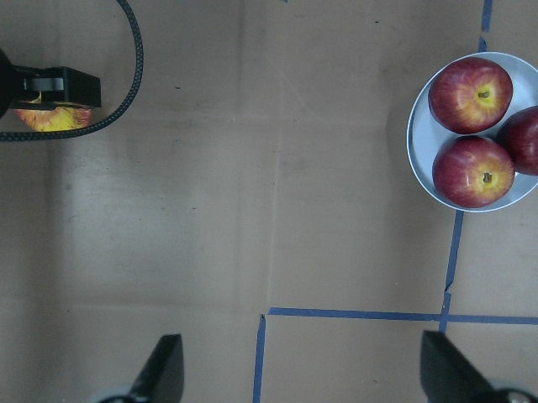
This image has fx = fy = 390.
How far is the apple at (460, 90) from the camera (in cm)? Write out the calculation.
Real size: about 7.9 cm
Edges: (436, 78), (505, 113)
Size in the image = sqrt((505 - 436)^2 + (113 - 78)^2) = 77 px
Depth = focal length * real size / size in the image = 390 * 7.9 / 77 = 40.0 cm
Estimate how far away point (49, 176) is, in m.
0.453
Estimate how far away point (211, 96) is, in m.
0.447
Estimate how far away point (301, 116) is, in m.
0.455
